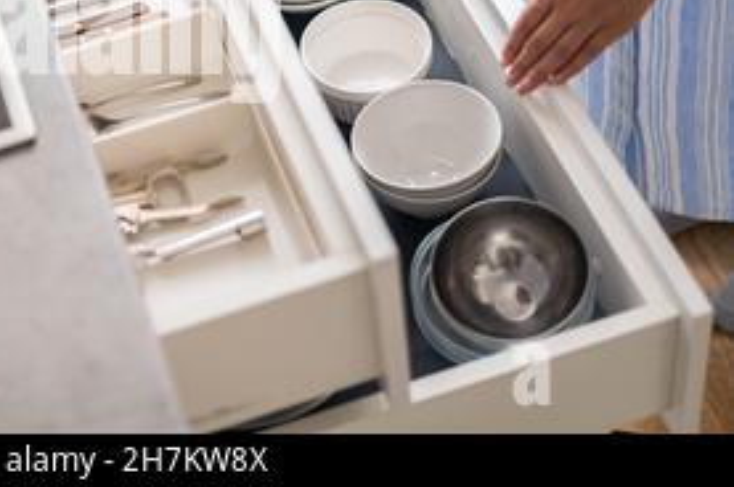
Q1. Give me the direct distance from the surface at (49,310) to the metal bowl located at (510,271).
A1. 0.61 m.

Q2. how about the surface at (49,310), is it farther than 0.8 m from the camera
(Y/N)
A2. Y.

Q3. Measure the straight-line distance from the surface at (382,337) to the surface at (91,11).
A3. 0.55 m.

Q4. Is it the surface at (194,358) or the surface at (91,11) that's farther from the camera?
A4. The surface at (91,11).

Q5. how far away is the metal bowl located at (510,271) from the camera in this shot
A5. 2.25 m.

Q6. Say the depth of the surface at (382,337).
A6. 1.98 m.

